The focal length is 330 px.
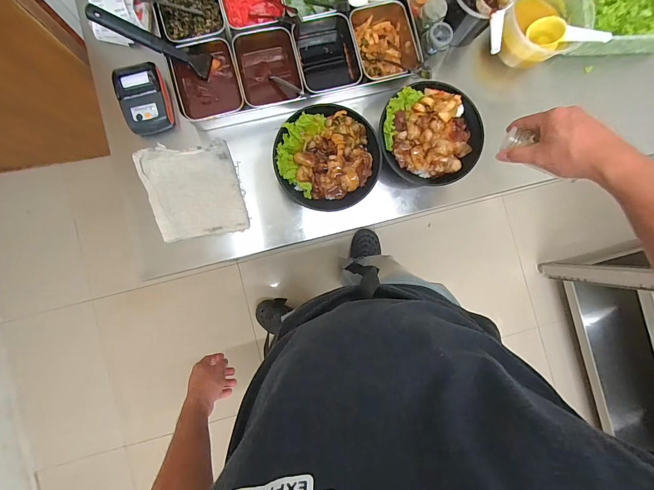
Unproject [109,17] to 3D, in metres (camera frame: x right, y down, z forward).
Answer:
(-0.324, -0.338, 0.473)

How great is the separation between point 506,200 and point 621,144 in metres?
1.169

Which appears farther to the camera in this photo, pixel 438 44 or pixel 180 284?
pixel 180 284

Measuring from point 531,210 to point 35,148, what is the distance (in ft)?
6.294

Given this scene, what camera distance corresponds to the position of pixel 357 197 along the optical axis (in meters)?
0.583

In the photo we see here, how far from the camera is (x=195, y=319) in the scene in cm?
148.7

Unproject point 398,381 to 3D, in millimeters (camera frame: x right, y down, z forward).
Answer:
(52, 100, 248)

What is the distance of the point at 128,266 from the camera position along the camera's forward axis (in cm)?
155.9

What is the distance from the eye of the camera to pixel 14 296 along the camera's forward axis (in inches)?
47.61

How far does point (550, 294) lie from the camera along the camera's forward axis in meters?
1.438

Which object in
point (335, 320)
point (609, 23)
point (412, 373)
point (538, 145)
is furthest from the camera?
point (609, 23)

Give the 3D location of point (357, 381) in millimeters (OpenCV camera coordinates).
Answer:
(23, 103, 255)

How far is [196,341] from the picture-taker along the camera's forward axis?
4.951ft

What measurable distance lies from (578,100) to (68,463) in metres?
2.091

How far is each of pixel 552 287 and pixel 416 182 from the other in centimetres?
115.6

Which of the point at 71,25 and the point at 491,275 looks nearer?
the point at 71,25

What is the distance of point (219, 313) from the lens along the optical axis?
156.2 centimetres

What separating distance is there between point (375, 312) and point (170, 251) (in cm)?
161.4

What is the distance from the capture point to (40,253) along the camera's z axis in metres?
1.240

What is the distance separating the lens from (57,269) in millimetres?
1313

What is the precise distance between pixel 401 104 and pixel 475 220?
3.408 feet

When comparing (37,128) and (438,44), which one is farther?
(37,128)

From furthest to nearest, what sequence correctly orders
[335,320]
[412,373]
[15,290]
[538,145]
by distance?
[15,290] > [538,145] > [335,320] > [412,373]
